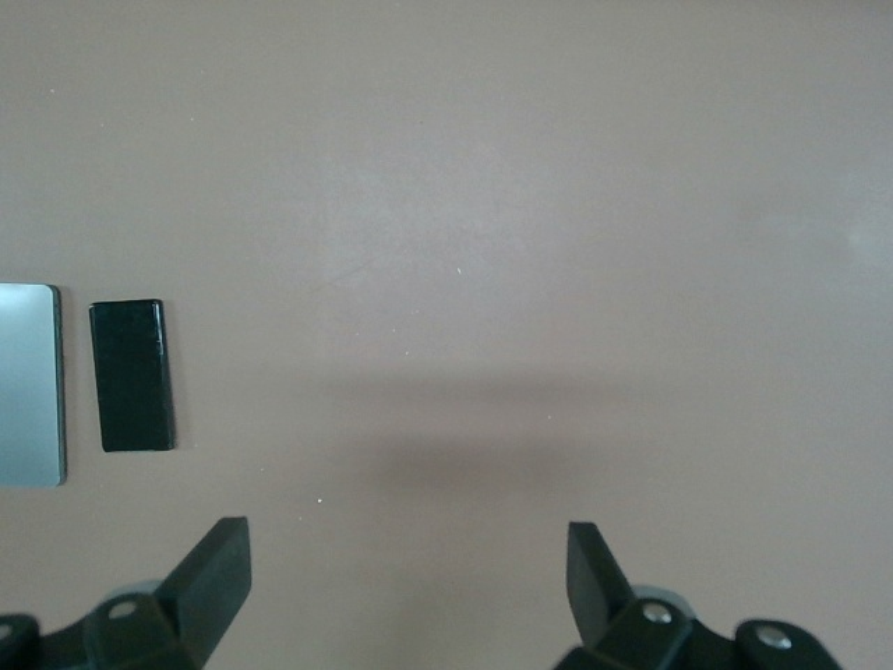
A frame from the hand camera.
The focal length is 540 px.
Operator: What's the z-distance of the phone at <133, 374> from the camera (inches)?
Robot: 21.9 in.
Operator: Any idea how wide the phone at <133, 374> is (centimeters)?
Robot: 7.6 cm.
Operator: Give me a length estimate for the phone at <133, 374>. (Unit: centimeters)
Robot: 15.6 cm.
